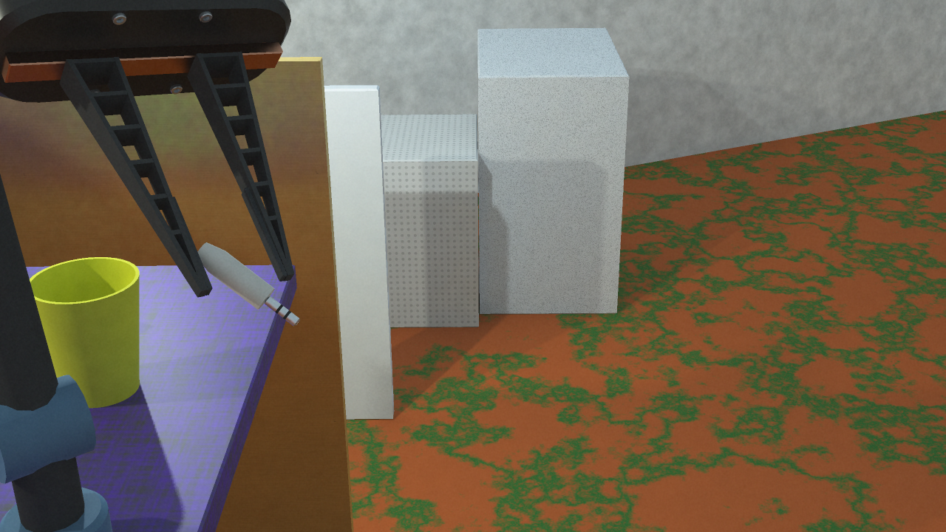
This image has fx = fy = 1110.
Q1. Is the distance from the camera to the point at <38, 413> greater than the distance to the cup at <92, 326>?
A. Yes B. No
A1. B.

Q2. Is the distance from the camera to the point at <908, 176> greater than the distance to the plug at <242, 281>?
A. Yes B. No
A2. A.

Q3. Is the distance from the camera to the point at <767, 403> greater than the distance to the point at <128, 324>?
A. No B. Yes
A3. B.

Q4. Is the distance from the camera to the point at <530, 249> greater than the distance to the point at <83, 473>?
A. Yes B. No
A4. A.

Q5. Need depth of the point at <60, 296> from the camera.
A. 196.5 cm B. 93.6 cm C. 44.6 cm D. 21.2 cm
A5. B.

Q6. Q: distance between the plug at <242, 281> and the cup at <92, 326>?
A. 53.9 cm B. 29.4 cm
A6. A.

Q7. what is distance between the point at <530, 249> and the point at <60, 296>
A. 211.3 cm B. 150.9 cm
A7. A.

